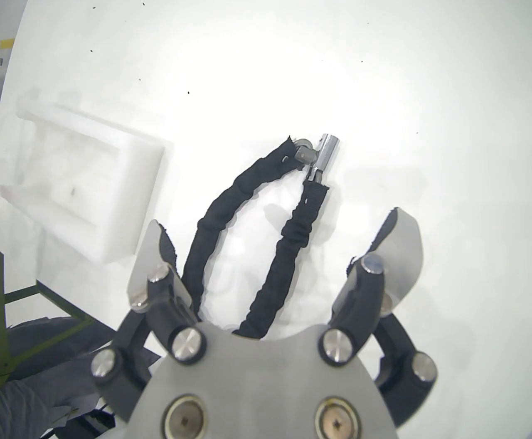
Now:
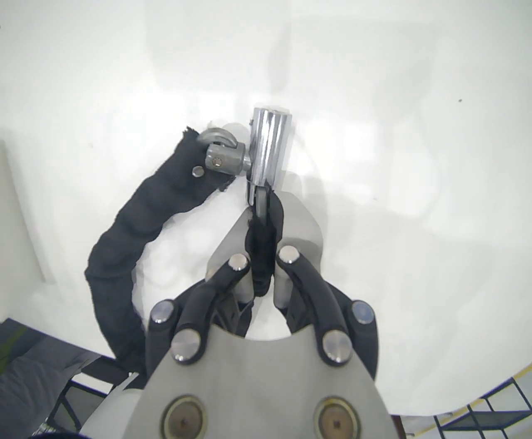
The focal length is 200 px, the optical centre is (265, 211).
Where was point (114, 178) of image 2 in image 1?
[230, 173]
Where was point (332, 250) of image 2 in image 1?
[355, 222]
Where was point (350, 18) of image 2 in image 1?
[355, 105]
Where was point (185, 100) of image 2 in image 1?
[280, 136]
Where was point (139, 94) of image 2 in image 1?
[258, 132]
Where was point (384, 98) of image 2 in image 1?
[374, 136]
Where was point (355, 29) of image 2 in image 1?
[358, 109]
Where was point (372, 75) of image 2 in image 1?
[367, 126]
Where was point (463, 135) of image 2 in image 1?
[419, 151]
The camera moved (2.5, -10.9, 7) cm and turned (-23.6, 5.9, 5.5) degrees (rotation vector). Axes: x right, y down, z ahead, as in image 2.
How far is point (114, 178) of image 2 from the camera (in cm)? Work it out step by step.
In image 1: (230, 173)
Lens distortion: too large to triangulate
Depth by eye: about 12.3 cm
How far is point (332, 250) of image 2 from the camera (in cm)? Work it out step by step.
In image 1: (355, 222)
Lens distortion: small
With the camera's turn undone = (355, 222) rotated by (23.6, -5.9, -5.5) degrees = (333, 129)
Disparity in y = 129 - 250 = -121 px
Pixels from centre = 129 - 211 = -82 px
Depth = (focal length * move down - pixels from centre * move ahead) / disparity = (200 * (-10.9) - (-82) * 7) / (-121) = (-2180 - (-574)) / (-121) = -1606 / (-121) = 13.3 cm
